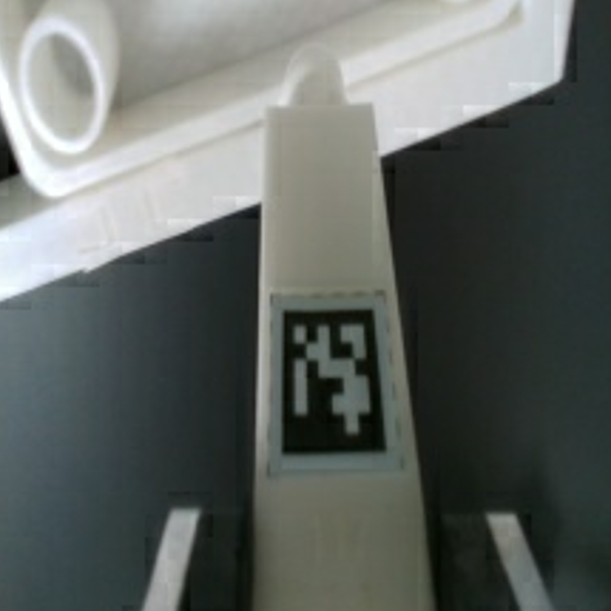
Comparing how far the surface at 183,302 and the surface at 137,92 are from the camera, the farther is the surface at 183,302.
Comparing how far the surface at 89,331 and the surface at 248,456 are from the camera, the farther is the surface at 248,456.
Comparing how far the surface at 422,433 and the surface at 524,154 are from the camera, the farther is the surface at 422,433.
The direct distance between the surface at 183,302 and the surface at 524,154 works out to 0.195 m.
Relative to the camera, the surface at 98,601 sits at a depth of 0.343 m.
